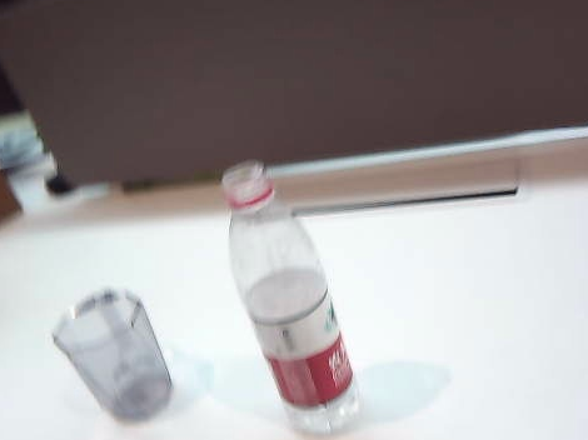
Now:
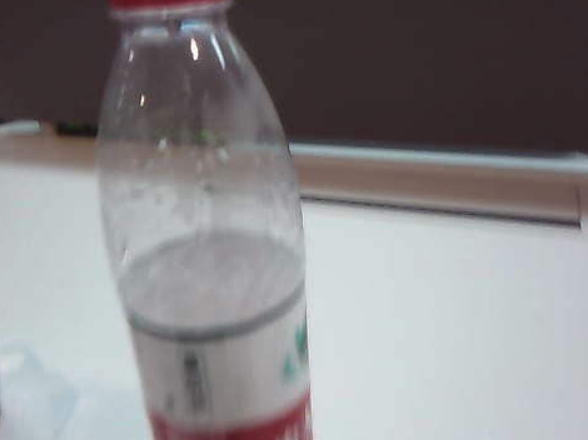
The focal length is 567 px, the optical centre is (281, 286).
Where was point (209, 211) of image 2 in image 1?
[277, 262]
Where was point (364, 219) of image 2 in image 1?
[366, 216]
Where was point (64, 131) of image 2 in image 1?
[128, 188]
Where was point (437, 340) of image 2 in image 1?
[419, 293]
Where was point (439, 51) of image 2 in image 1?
[398, 81]
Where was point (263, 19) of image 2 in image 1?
[265, 82]
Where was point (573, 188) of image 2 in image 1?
[514, 161]
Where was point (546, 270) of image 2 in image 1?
[490, 231]
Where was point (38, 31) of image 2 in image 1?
[99, 119]
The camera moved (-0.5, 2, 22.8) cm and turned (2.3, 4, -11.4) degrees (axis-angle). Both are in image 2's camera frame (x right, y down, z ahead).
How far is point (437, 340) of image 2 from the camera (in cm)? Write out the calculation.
Same point in image 1: (419, 293)
Lens distortion: small
Corrected for the turn = (419, 293) rotated by (-2.3, -4, 11.4) degrees = (372, 338)
Disparity in x = 372 − 437 = -65 px
Pixels from centre = 372 − 281 = 91 px
Depth = (focal length × move right − pixels from centre × move ahead) ÷ disparity = (567 × (-0.5) − 91 × 22.8) ÷ (-65) = (-283.5 − 2074.8) ÷ (-65) = -2358.3 ÷ (-65) = 36.3 cm
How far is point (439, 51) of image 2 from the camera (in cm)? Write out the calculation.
Same point in image 1: (398, 81)
Lens distortion: small
Corrected for the turn = (398, 81) rotated by (-2.3, -4, 11.4) degrees = (391, 131)
Disparity in y = 131 − 51 = 80 px
Pixels from centre = 131 − 286 = -155 px
Depth = (focal length × move down − pixels from centre × move ahead) ÷ disparity = (567 × 2 − (-155) × 22.8) ÷ 80 = (1134 − (-3534)) ÷ 80 = 4668 ÷ 80 = 58.4 cm
